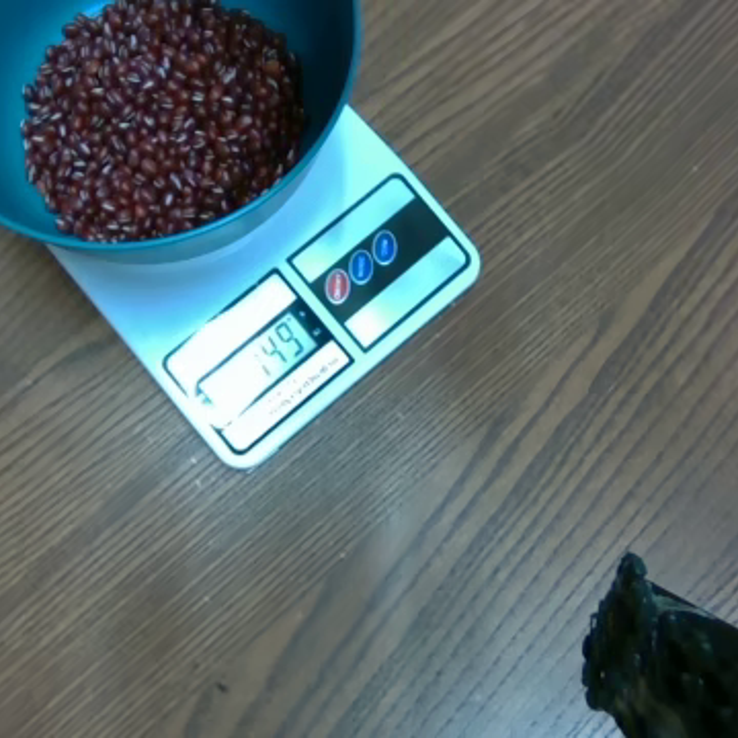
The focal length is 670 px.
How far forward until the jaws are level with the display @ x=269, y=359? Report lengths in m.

0.199

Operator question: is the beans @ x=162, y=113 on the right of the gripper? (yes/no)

no

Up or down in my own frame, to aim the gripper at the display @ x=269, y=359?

down

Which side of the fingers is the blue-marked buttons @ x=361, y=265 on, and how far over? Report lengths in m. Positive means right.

+0.033

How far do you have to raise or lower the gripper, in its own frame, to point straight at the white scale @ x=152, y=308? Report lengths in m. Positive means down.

+0.034

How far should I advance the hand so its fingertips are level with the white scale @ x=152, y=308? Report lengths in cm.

21.0

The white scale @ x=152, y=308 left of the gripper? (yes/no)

yes

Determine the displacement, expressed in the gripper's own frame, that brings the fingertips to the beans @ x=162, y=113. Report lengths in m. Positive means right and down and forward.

-0.052, -0.047, +0.222

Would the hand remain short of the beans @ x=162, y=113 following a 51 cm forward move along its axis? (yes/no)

no

